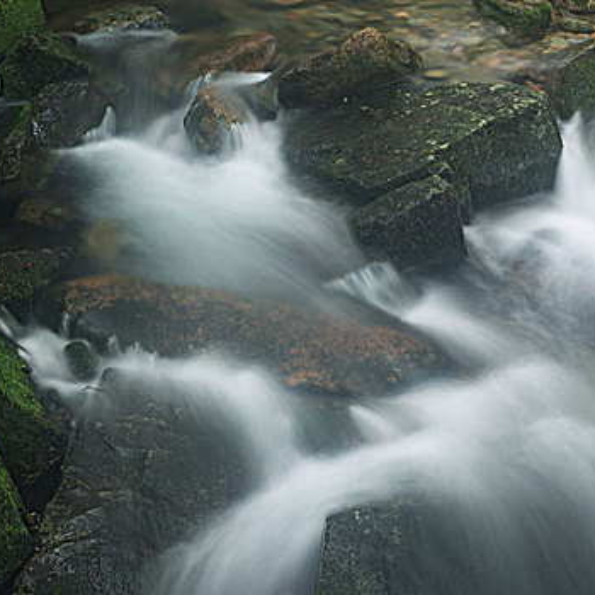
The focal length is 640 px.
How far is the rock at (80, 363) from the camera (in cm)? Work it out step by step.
Edge pixels: (81, 340), (81, 381)
Actual span: about 26.7 cm
Apparent span = 381 - 340 = 41 px
Depth = focal length * actual span / apparent span = 640 * 26.7 / 41 = 416.8 cm
